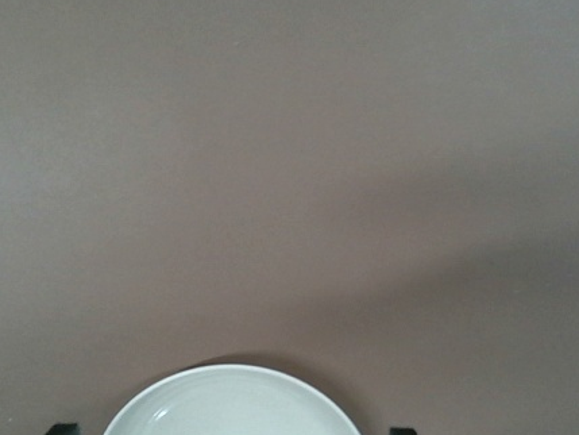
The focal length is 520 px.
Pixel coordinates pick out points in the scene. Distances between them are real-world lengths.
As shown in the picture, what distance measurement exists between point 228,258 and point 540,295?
0.702ft

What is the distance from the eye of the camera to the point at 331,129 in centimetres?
34.3

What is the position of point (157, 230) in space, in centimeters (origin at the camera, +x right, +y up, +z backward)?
(-8.9, -0.9, -34.9)

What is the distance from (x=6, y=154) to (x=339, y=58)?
22.7 cm

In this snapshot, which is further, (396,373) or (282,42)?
(396,373)

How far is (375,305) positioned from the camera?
35.7 cm

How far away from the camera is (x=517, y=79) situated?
0.341m

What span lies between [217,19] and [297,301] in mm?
190

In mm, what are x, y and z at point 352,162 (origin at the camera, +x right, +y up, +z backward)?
(41, 35, -346)

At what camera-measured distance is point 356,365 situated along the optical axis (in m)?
0.362

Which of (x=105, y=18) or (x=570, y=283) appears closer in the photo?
(x=105, y=18)

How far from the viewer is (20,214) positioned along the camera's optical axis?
0.346 meters

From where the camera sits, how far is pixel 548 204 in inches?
13.81

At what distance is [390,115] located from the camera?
0.343 m

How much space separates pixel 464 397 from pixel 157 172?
0.868 feet

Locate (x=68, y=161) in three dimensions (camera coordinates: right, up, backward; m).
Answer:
(-0.146, 0.037, -0.342)

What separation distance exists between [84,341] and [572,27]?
382 millimetres

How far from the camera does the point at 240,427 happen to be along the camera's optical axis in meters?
0.361

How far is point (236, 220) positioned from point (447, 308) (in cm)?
15.6

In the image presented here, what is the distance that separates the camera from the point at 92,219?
0.347 meters
